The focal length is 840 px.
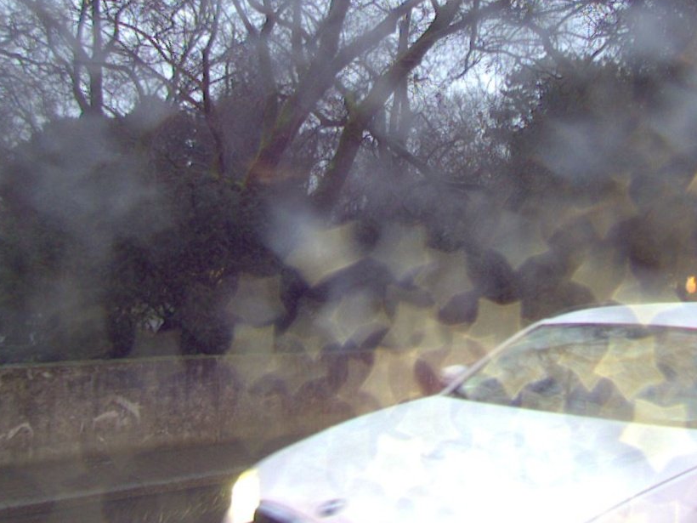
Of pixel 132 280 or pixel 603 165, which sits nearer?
pixel 132 280

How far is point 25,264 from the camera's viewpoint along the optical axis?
8462 millimetres

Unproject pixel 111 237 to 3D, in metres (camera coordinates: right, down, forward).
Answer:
(-2.59, -0.25, 9.19)

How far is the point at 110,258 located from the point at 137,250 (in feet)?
0.94

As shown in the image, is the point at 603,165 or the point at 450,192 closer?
the point at 603,165

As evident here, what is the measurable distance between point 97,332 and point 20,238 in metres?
1.20

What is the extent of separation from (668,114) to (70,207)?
10959mm

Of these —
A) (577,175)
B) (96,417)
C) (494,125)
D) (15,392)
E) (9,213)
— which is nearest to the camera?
(15,392)

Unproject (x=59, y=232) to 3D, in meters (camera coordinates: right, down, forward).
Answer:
(-3.02, -0.29, 8.73)

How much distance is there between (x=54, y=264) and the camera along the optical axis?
852 cm

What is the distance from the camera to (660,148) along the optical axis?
16090mm

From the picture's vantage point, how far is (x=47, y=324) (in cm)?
859

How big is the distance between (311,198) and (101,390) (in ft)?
25.2

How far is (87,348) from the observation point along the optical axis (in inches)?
339

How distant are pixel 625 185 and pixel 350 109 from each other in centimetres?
515

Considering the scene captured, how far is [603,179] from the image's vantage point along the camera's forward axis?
14.5m

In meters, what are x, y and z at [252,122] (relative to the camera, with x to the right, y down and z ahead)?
(-1.32, -1.81, 11.56)

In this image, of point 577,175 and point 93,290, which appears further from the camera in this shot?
point 577,175

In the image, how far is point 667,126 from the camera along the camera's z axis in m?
15.8

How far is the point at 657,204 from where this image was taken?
48.6 feet

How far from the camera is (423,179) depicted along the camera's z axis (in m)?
24.5

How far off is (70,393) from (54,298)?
6.28ft

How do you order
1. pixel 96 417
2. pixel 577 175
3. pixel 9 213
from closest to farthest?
pixel 96 417 → pixel 9 213 → pixel 577 175
